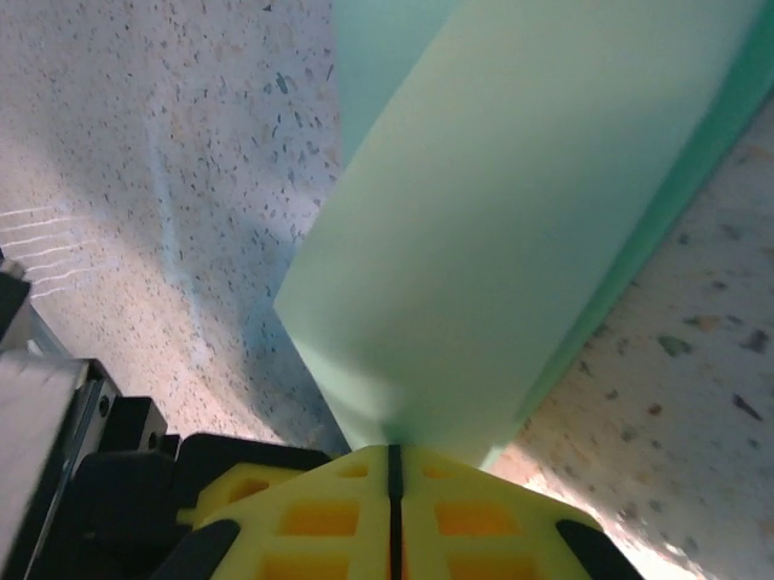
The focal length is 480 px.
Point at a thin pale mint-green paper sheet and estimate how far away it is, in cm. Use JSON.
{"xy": [448, 286], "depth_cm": 9.3}
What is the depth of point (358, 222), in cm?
10.4
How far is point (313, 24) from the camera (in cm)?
9.8
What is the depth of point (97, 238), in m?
0.254
